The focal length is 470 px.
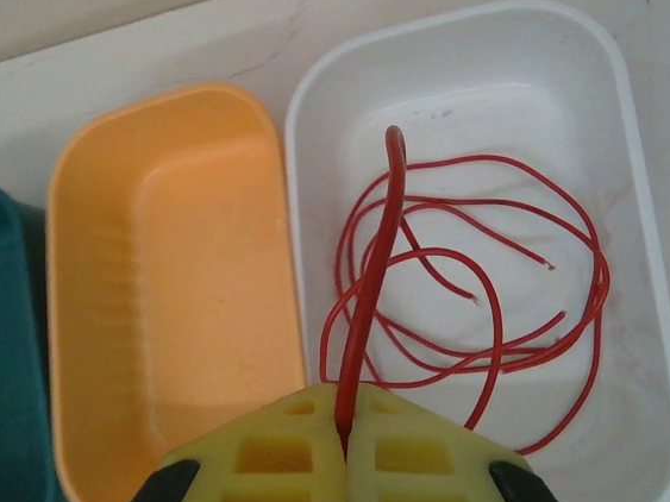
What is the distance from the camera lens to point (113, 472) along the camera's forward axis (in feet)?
0.947

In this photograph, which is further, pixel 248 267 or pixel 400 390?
pixel 248 267

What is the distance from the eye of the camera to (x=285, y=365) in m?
0.298

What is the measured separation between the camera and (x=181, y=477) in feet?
0.200

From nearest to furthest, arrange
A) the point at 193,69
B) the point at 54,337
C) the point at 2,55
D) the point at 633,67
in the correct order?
the point at 633,67 → the point at 54,337 → the point at 193,69 → the point at 2,55

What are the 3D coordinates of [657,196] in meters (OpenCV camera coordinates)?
(0.174, -0.029, 0.248)

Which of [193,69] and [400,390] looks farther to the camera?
[193,69]

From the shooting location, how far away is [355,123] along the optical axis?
0.958 ft

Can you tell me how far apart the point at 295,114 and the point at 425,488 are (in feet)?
0.711

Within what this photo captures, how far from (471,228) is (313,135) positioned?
4.22 inches

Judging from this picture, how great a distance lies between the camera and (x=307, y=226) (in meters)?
0.250

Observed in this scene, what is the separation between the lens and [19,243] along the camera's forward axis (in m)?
0.297

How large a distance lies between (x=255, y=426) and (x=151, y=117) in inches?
10.32

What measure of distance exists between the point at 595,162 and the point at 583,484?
6.60 inches

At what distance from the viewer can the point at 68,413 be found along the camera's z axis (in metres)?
0.280

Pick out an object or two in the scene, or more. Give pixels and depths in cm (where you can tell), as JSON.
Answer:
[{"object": "red cable", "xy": [370, 277]}, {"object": "white tray", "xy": [471, 29], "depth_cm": 23.3}]

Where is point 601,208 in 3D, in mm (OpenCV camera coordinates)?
(139, -22, 241)

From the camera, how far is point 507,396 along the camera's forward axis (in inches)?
10.21
